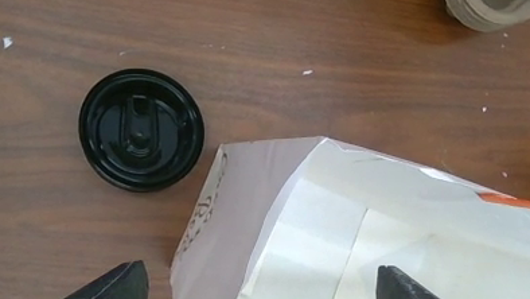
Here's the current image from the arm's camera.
**please estimate depth for the black lid near (140, 120)
(Unit: cm) Format: JSON**
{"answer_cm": 39.3}

**Looking at the image, how far left or right of the fingertips is the cream paper bag near (296, 224)? (Unit: cm) Format: JSON Count left as positive.**
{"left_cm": -1.6}

**What's the horizontal offset of the black lid near (140, 120) from the tool tip in this view? (Unit: cm) Format: JSON Use signs: + is left.**
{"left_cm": 10.1}

**how far forward along the tool axis is the cream paper bag near (296, 224) relative to the finger tips
(Unit: cm) Format: JSON**
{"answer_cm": 19.7}

